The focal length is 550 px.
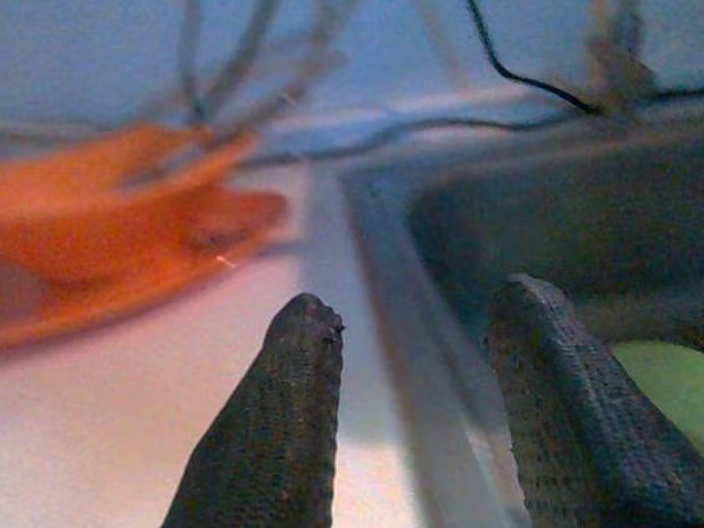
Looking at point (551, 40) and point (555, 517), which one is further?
point (551, 40)

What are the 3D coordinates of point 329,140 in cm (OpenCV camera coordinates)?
(-2.1, -11.4, 51.1)

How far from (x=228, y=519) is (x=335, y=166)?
1.416 ft

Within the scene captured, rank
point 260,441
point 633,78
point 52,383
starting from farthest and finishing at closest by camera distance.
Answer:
point 633,78 → point 52,383 → point 260,441

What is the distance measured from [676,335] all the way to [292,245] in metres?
0.36

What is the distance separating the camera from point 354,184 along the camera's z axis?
1.405ft

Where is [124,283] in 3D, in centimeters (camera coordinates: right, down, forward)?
(-12.4, 1.1, 30.1)

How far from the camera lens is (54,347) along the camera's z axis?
0.876 ft

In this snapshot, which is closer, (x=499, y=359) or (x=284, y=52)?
(x=499, y=359)

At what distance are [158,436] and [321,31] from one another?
381 millimetres

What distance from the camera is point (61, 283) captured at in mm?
303

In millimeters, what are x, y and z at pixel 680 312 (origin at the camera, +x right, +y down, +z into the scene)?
(306, 46, 490)

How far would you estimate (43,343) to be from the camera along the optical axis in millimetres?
272

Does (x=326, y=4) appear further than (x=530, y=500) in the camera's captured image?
Yes

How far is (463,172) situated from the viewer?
438 millimetres

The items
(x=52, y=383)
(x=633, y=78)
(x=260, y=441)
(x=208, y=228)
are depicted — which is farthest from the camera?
(x=633, y=78)

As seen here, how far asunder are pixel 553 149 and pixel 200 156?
29.0 centimetres

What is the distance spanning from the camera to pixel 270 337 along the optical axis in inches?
3.48

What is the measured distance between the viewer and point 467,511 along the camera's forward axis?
0.478ft

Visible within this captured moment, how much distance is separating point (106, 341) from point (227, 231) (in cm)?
10.8

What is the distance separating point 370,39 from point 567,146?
196mm

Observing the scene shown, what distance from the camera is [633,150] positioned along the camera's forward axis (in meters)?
0.45

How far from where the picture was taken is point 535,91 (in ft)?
1.67
